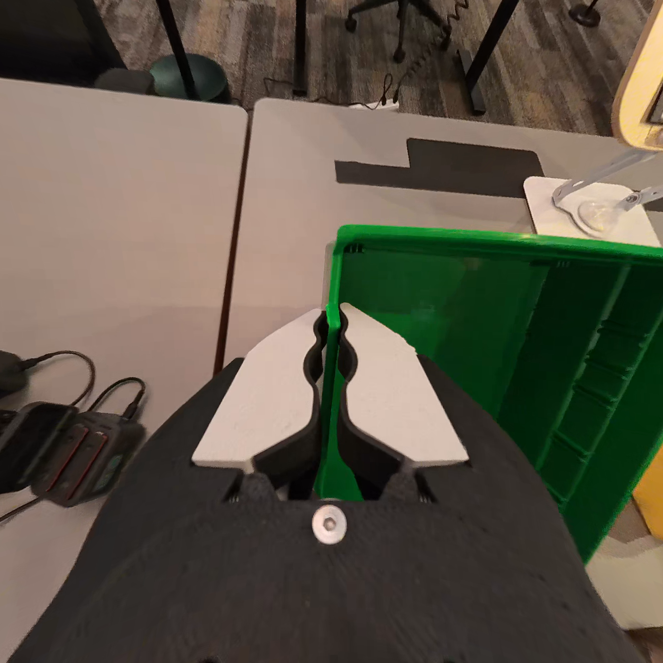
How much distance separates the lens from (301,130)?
481 millimetres

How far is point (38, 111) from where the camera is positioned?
17.30 inches

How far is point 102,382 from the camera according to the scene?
32.4cm

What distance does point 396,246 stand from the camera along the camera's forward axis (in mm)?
147

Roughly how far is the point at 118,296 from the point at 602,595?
65.6 cm

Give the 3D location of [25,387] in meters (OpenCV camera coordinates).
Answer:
(-0.345, 0.063, 0.314)

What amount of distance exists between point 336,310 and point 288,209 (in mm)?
361

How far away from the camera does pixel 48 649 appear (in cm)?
3.9

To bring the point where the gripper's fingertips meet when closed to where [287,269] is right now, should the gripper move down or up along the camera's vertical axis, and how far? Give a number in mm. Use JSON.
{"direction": "up", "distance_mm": 77}

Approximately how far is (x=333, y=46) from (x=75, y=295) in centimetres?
219.5

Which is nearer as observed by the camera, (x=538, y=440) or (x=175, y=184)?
(x=538, y=440)

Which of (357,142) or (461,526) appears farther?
(357,142)

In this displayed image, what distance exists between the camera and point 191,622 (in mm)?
39

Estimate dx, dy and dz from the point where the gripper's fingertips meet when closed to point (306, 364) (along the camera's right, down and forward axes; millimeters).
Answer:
(-9, 21, -51)

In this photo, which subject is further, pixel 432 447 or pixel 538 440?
pixel 538 440

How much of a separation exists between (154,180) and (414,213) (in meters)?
0.404

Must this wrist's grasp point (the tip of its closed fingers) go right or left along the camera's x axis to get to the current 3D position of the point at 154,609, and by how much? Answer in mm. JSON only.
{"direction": "left", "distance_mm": 26}

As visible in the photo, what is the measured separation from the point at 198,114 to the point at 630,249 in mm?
602

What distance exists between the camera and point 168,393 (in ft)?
1.073

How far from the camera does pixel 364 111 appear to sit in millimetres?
513

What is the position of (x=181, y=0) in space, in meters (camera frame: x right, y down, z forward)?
(-0.899, -1.988, 1.671)

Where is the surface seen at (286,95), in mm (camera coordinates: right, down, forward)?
(-244, -1274, 1504)

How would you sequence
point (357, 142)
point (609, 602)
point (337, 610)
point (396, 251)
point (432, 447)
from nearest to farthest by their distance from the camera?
point (337, 610)
point (432, 447)
point (396, 251)
point (609, 602)
point (357, 142)

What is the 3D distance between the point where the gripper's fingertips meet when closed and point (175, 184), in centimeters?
42.3

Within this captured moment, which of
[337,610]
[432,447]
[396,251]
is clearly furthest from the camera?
[396,251]

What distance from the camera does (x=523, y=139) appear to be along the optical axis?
53.7cm

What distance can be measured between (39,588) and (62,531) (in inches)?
1.77
